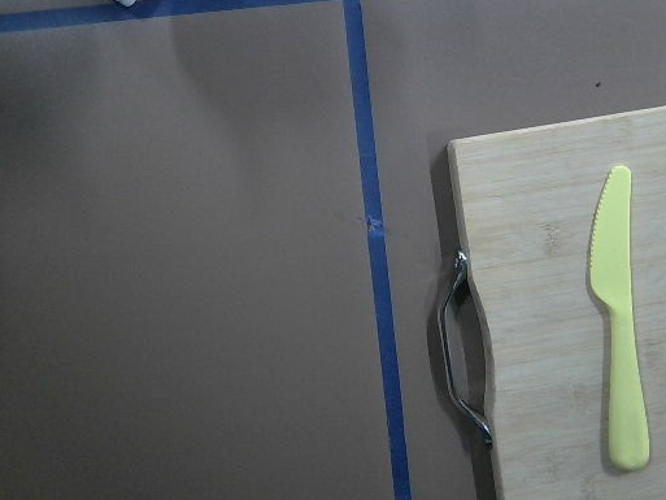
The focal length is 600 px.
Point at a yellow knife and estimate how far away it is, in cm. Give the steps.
Position in the image: (629, 452)
Edges: (606, 179), (626, 469)
Span in the image = sqrt((626 - 606)**2 + (469 - 179)**2) = 291 px
True span ~ 16.9 cm
Depth = focal length * true span / span in the image = 600 * 16.9 / 291 = 34.8 cm
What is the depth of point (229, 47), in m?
0.338
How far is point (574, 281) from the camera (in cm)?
34.2
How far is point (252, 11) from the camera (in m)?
0.338
